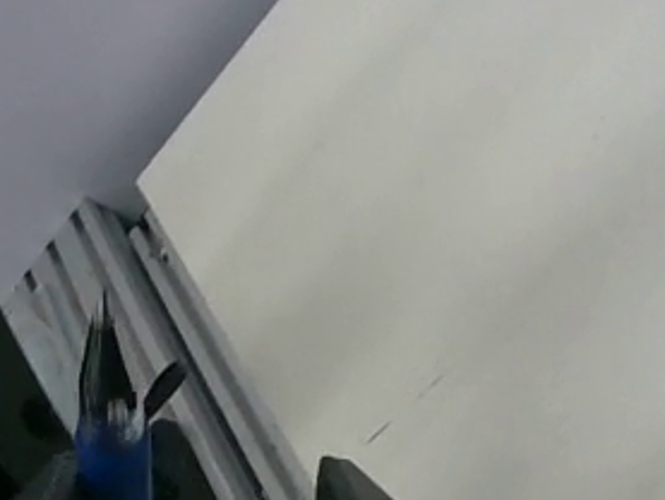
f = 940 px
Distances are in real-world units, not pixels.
Euclidean pixel (186, 256)–pixel (450, 227) ... 18.5 centimetres
Euclidean pixel (301, 229)–pixel (296, 128) ... 6.7 centimetres
Euclidean pixel (397, 78)–pixel (8, 10) ... 23.9 centimetres
depth to pixel (493, 385) ... 40.7 centimetres
more distant: pixel (8, 10) or pixel (450, 227) ... pixel (8, 10)
pixel (296, 128) distance from viewpoint ... 54.9 centimetres
pixel (186, 256) depth estimate ... 57.0 centimetres
camera depth of pixel (397, 78) ... 51.3 centimetres
